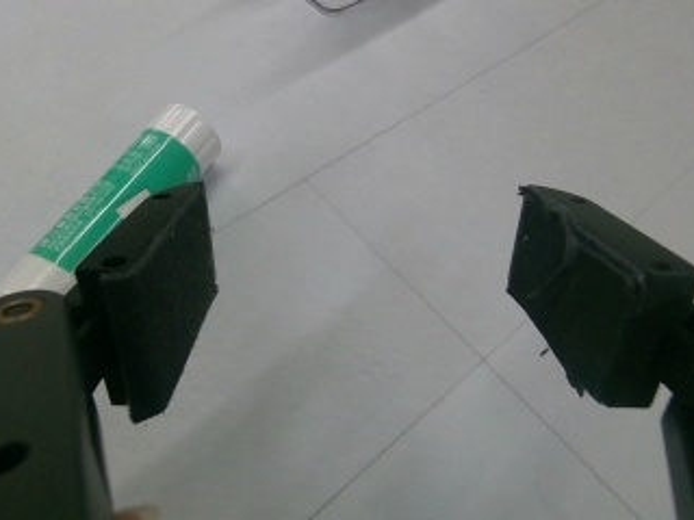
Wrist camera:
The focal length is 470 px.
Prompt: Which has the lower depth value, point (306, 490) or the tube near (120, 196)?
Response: I'd say point (306, 490).

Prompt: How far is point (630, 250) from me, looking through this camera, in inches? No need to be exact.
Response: Close to 3 inches.

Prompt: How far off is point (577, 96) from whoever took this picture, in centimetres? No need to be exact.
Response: About 21 centimetres from the camera.

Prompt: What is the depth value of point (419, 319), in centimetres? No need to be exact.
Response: Looks like 15 centimetres.

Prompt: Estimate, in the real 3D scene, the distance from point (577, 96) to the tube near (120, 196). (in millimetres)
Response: Roughly 195 millimetres.

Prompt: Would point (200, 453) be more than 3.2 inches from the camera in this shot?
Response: Yes

